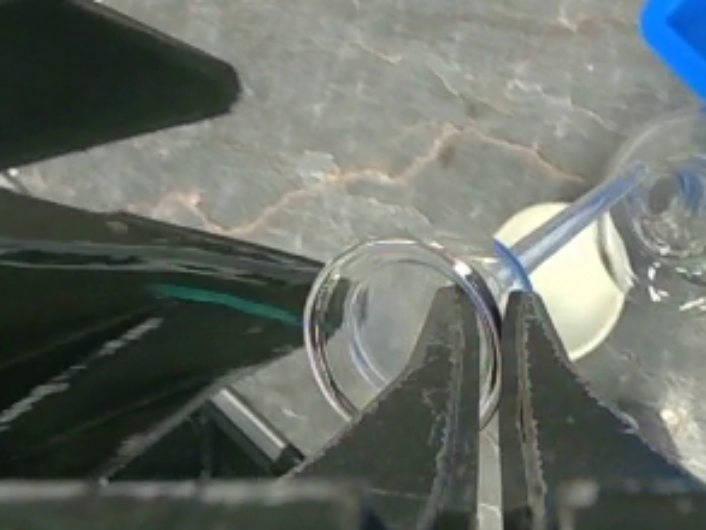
Q: Give me the range from the camera to the surface at x=114, y=307. Report lengths in cm. No need to be exact. Reply in plain English.
A: From where the picture was taken, the surface at x=114, y=307 is about 16 centimetres away.
Q: between the surface at x=295, y=415 and the surface at x=524, y=405 which is further from camera
Reply in plain English.
A: Between the surface at x=295, y=415 and the surface at x=524, y=405, the more distant from the lens is the surface at x=295, y=415.
Q: Please report the distance between the lens and the surface at x=577, y=193. Report lengths in cm. No need to be exact. Reply in plain English.
A: The distance from the camera to the surface at x=577, y=193 is 41 centimetres.
Q: Along the viewing direction, how far away is the surface at x=266, y=345 in cm? No need to be exact. Reply in plain English.
A: The depth at the surface at x=266, y=345 is 18 centimetres.
Q: Tell me the distance between the surface at x=524, y=405 and the surface at x=114, y=307. Report lengths in cm. No need to be exact. Reply in plain English.
A: Going straight from the surface at x=524, y=405 to the surface at x=114, y=307 covers 8 centimetres.
Q: Work out how far the surface at x=642, y=311 is from the camera's viewpoint. Report lengths in cm. No need to be exact. Reply in plain English.
A: The distance between the camera and the surface at x=642, y=311 comes out to 38 centimetres.
